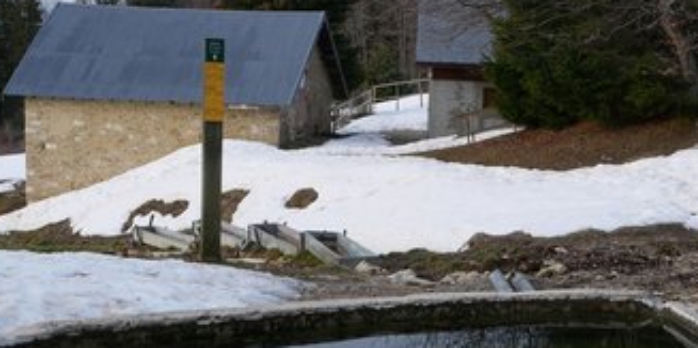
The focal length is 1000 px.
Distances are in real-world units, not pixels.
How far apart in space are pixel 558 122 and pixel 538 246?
9.19m

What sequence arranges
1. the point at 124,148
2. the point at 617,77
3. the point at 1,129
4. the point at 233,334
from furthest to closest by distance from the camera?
1. the point at 1,129
2. the point at 124,148
3. the point at 617,77
4. the point at 233,334

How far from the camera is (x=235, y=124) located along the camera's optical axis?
90.3ft

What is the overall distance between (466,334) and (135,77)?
79.4 feet

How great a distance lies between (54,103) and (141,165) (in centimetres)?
316

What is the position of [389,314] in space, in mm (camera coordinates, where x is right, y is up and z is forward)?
(196, -680, 4820)

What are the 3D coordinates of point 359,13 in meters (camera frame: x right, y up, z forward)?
(0.65, 9.65, 60.68)

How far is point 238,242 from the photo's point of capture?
1416cm

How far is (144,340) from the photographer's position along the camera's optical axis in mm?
4357

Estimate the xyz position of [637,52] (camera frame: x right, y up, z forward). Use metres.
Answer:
(5.57, 2.35, 19.31)

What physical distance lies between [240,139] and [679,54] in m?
12.2

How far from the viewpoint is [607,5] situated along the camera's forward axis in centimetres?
1892

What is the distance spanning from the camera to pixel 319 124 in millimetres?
32729

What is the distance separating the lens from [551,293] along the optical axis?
5.00 metres

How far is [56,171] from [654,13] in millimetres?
17057

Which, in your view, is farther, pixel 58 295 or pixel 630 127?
pixel 630 127

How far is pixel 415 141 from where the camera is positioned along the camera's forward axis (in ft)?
97.9

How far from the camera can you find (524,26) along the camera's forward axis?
19703mm

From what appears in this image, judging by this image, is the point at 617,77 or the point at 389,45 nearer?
the point at 617,77

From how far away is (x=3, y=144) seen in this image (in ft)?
178

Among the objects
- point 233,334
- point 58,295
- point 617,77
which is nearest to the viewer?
point 233,334

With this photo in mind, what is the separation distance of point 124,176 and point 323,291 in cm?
1632

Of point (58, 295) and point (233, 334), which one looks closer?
point (233, 334)
